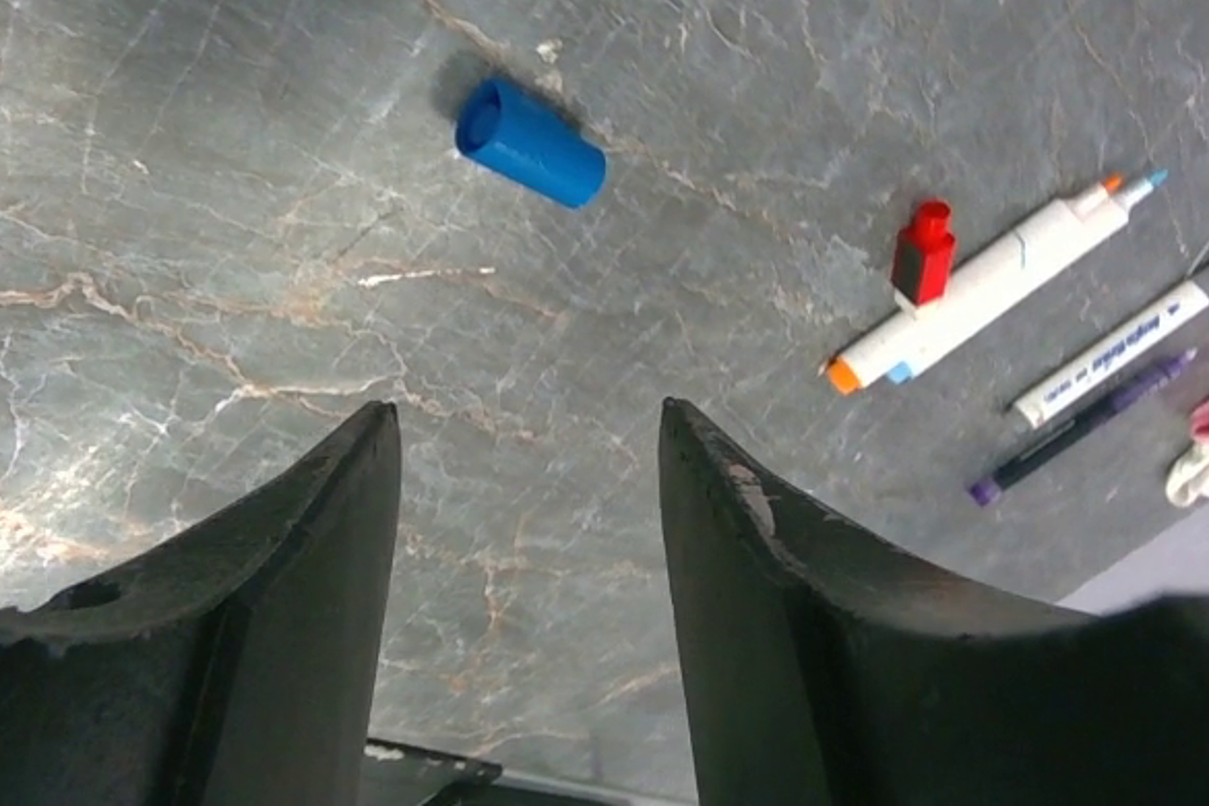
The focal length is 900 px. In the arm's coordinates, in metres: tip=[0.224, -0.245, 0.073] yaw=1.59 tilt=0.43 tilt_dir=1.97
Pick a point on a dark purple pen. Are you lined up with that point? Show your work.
Dark purple pen: pixel (1083, 426)
Where the gripper would land: (407, 213)
Error right in the picture ≈ 0.303 m
Error up in the picture ≈ -0.202 m
Picture right, in the arm's axes = (cos(yaw), sin(yaw)) = (cos(1.59), sin(1.59)) = (-0.019, 1.000)
Picture up, in the arm's axes = (-sin(yaw), cos(yaw)) = (-1.000, -0.019)
Move = error right × picture right + error up × picture up = 0.303 × (-0.019, 1.000) + (-0.202) × (-1.000, -0.019) = (0.196, 0.307) m
Goal = tip + move = (0.224, -0.245) + (0.196, 0.307) = (0.420, 0.062) m
Length of the move = √(0.196² + 0.307²) = 0.364 m
Lined up (within 0.02 m)? 0.364 ≥ 0.02, so no
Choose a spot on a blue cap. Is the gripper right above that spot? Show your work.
Blue cap: pixel (532, 147)
Where the gripper would land: (407, 213)
Error right in the picture ≈ 0.023 m
Error up in the picture ≈ 0.020 m
Picture right, in the arm's axes = (cos(yaw), sin(yaw)) = (cos(1.59), sin(1.59)) = (-0.019, 1.000)
Picture up, in the arm's axes = (-sin(yaw), cos(yaw)) = (-1.000, -0.019)
Move = error right × picture right + error up × picture up = 0.023 × (-0.019, 1.000) + 0.020 × (-1.000, -0.019) = (-0.020, 0.023) m
Goal = tip + move = (0.224, -0.245) + (-0.020, 0.023) = (0.204, -0.222) m
Length of the move = √((-0.020)² + 0.023²) = 0.030 m
Lined up (within 0.02 m)? 0.030 ≥ 0.02, so no
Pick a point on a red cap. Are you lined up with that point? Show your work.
Red cap: pixel (924, 253)
Where the gripper would land: (407, 213)
Error right in the picture ≈ 0.148 m
Error up in the picture ≈ -0.047 m
Picture right, in the arm's axes = (cos(yaw), sin(yaw)) = (cos(1.59), sin(1.59)) = (-0.019, 1.000)
Picture up, in the arm's axes = (-sin(yaw), cos(yaw)) = (-1.000, -0.019)
Move = error right × picture right + error up × picture up = 0.148 × (-0.019, 1.000) + (-0.047) × (-1.000, -0.019) = (0.044, 0.149) m
Goal = tip + move = (0.224, -0.245) + (0.044, 0.149) = (0.268, -0.096) m
Length of the move = √(0.044² + 0.149²) = 0.155 m
Lined up (within 0.02 m)? 0.155 ≥ 0.02, so no
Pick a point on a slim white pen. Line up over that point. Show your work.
Slim white pen: pixel (1121, 352)
Where the gripper would land: (407, 213)
Error right in the picture ≈ 0.286 m
Error up in the picture ≈ -0.144 m
Picture right, in the arm's axes = (cos(yaw), sin(yaw)) = (cos(1.59), sin(1.59)) = (-0.019, 1.000)
Picture up, in the arm's axes = (-sin(yaw), cos(yaw)) = (-1.000, -0.019)
Move = error right × picture right + error up × picture up = 0.286 × (-0.019, 1.000) + (-0.144) × (-1.000, -0.019) = (0.139, 0.289) m
Goal = tip + move = (0.224, -0.245) + (0.139, 0.289) = (0.363, 0.044) m
Length of the move = √(0.139² + 0.289²) = 0.321 m
Lined up already (within 0.02 m)? 0.321 ≥ 0.02, so no
